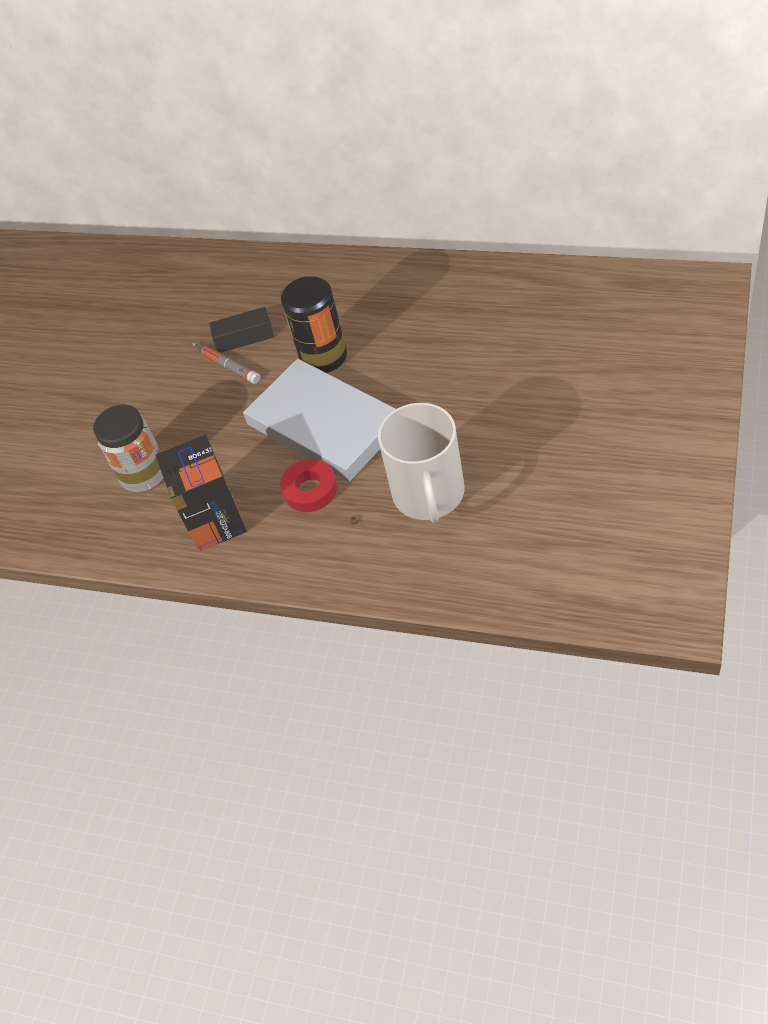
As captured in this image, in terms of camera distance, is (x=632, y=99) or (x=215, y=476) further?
(x=632, y=99)

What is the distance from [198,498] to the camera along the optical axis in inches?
51.23

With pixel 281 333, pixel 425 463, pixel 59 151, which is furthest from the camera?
pixel 59 151

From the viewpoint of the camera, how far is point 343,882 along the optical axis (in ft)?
6.35

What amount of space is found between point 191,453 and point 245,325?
30.0cm

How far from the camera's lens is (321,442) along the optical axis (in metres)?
1.41

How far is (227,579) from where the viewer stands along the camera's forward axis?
134.5 cm

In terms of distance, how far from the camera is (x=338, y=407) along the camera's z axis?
1442mm

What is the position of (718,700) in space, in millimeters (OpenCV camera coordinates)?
(602, 339, 2024)

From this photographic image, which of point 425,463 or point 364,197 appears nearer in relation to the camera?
point 425,463

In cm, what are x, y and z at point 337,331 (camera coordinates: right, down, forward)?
(-6.1, -23.7, 147.4)

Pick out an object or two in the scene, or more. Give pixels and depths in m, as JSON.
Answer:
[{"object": "jar", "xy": [128, 447], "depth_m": 1.372}, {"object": "box", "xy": [320, 418], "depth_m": 1.436}]

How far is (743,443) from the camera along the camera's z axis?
2342mm

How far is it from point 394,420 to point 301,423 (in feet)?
0.54

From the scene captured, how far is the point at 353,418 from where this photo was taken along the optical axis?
1.43 metres

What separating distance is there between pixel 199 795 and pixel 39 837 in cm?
30.4

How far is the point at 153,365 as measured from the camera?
5.165 ft

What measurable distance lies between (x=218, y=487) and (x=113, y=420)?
0.18m
